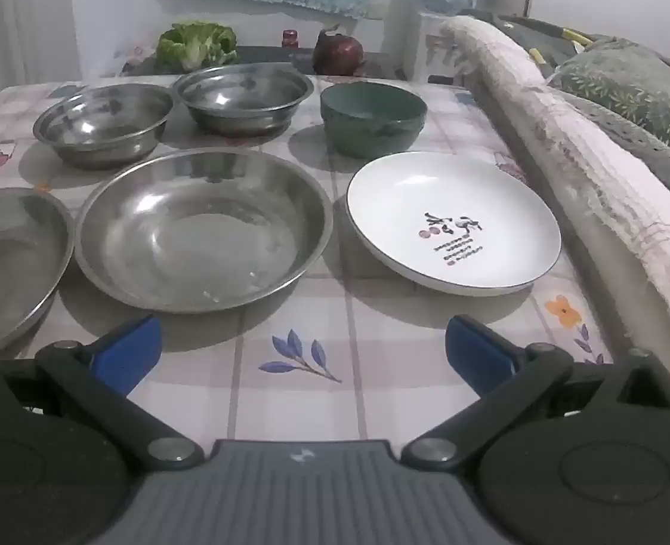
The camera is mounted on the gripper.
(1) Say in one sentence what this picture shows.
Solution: A gripper faces a cloth-covered table set with metal bowls, a green bowl and a white plate, with vegetables at the back.
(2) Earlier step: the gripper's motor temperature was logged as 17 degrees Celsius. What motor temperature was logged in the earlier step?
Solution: The logged motor temperature was 17 degrees Celsius.
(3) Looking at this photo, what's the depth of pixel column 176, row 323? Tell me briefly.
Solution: Depth: 284 millimetres.
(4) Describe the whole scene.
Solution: Several shiny metal bowls, a green bowl and a white plate with a small printed design sit on a checked cloth with flower and leaf patterns. Behind them are a leafy green vegetable and a dark red onion, and a pale fringed fabric edge runs along the right side. A black gripper with blue pads on its fingertips is in the foreground.
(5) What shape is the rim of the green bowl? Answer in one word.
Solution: Round
